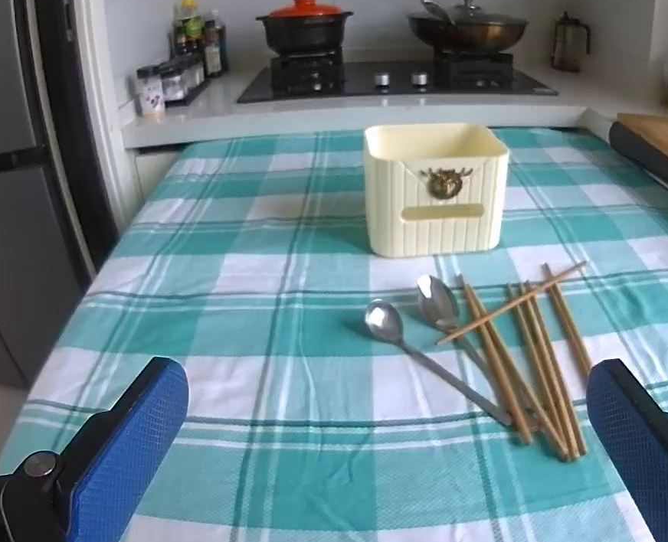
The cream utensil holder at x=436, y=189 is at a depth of 50.8 cm.
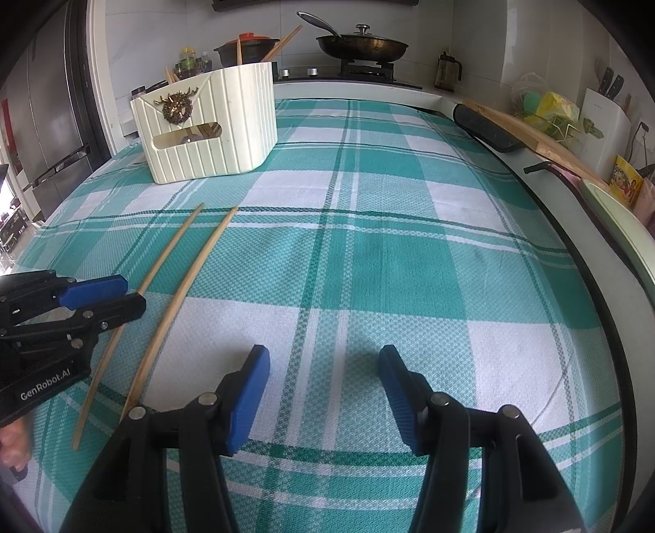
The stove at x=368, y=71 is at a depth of 61.2 cm.
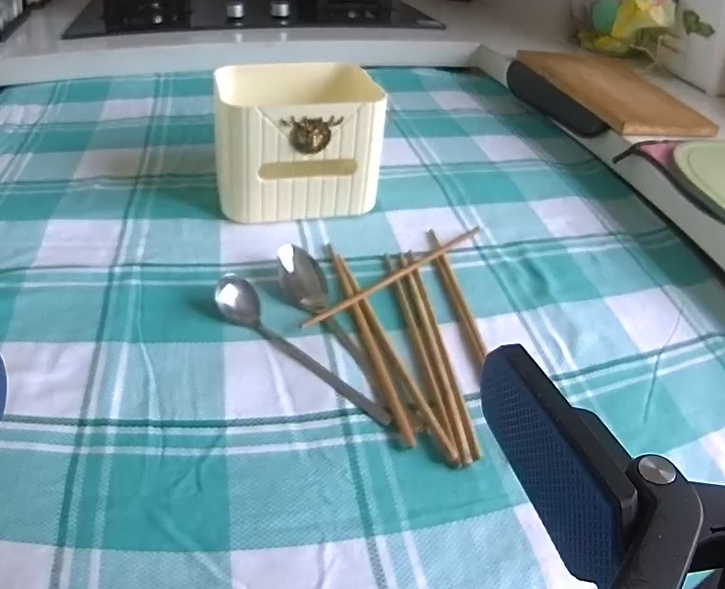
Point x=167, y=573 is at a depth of 27.5 cm.
